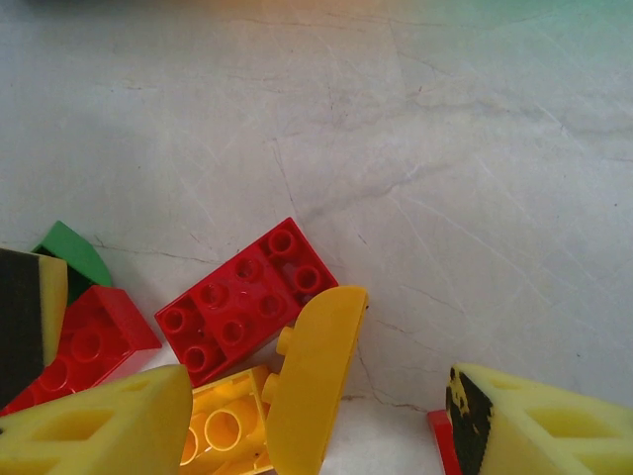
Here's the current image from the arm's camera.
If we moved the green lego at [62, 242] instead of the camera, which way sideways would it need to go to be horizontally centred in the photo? right
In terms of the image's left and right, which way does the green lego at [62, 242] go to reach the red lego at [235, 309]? right
